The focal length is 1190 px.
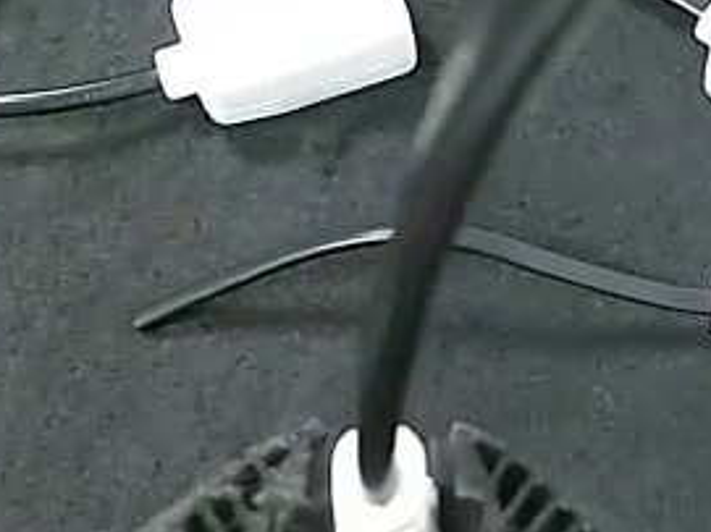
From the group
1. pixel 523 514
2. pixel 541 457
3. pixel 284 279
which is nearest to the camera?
pixel 523 514

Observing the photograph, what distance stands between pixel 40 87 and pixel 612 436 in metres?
0.154

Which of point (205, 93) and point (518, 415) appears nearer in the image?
point (518, 415)

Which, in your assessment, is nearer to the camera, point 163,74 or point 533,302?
point 533,302

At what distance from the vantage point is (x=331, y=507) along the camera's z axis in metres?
0.121

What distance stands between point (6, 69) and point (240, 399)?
101 millimetres

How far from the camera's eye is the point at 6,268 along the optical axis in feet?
0.886

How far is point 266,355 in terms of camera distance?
0.253 metres

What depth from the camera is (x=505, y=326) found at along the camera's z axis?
9.70 inches

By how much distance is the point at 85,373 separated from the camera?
258 millimetres

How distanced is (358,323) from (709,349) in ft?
0.240

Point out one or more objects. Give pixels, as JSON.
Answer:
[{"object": "thick black cord", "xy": [520, 40]}]

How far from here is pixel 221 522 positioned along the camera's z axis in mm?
114

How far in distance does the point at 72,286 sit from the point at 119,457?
4.1 cm

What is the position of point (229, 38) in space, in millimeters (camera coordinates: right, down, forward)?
(-27, -49, 262)

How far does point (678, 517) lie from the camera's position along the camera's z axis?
8.93 inches

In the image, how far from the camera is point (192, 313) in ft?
0.850

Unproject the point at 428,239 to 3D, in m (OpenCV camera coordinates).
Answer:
(0.006, -0.002, 0.091)
